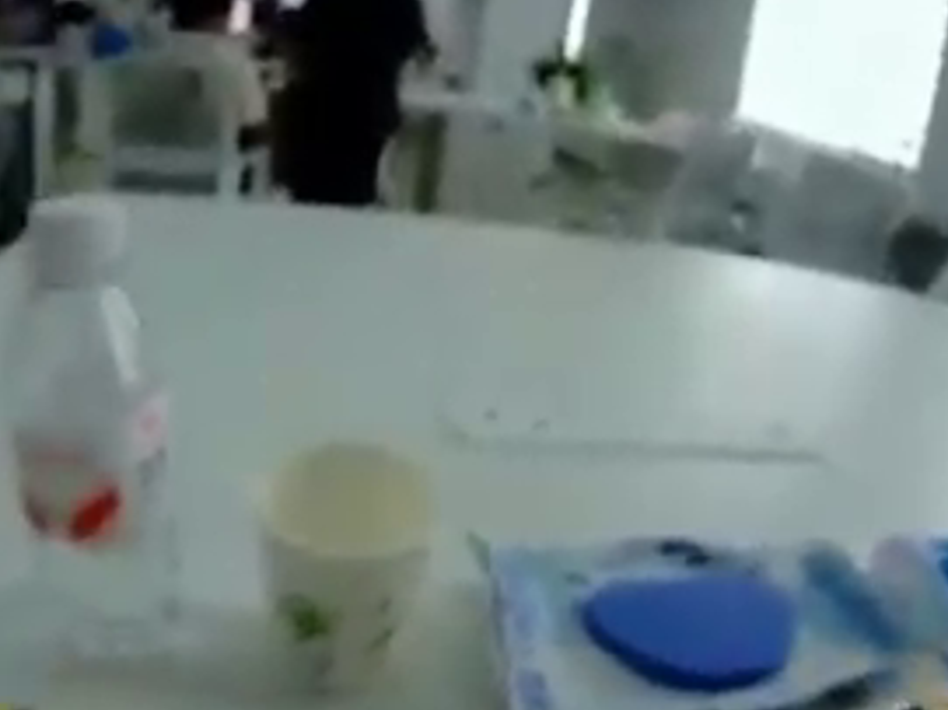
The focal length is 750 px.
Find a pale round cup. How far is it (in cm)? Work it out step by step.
Location: (344, 508)
Edges: (346, 445), (346, 690)
Apparent size = 690 - 445 = 245 px
True size: about 9.5 cm
Depth = focal length * true size / apparent size = 750 * 9.5 / 245 = 29.1 cm
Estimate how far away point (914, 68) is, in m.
2.67
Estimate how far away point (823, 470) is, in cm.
50.2
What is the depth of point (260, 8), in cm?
286.4
